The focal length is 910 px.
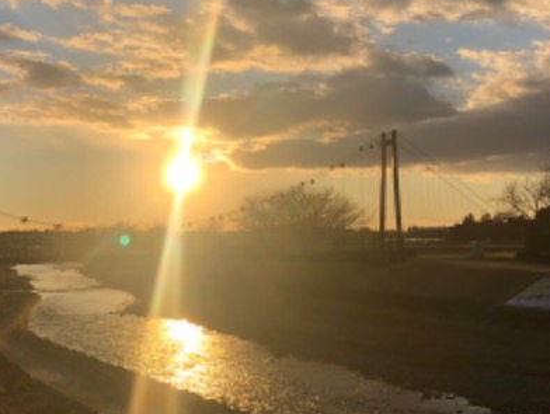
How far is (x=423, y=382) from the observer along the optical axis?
24.9 metres

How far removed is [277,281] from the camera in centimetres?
6249

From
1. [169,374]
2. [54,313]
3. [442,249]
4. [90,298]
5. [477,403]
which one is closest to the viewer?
[477,403]

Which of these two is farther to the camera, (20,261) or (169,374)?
(20,261)

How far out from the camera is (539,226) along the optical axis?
51.5m

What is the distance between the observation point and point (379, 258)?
196ft

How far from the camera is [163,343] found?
34.8 metres

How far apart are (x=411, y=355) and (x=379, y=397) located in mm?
7740

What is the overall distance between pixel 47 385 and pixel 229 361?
719 cm

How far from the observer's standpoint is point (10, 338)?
3538cm

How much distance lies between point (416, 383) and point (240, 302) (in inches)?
1184

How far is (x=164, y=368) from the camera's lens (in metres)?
27.7

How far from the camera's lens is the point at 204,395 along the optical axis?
74.0ft

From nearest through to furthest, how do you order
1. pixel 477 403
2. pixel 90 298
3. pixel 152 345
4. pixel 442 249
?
pixel 477 403, pixel 152 345, pixel 90 298, pixel 442 249

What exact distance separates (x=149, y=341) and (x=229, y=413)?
16.1 m

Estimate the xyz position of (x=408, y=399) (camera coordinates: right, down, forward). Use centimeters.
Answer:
(318, 461, 2234)

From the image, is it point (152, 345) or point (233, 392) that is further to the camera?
point (152, 345)

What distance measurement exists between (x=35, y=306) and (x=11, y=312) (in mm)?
5900

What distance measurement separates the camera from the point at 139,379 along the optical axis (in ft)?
81.9

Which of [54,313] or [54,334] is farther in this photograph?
[54,313]

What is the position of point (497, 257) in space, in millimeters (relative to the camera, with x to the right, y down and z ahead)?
(13482, 3077, 57222)

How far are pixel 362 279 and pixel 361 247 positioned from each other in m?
19.1

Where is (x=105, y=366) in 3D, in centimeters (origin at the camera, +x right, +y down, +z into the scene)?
(-516, 489, 2755)
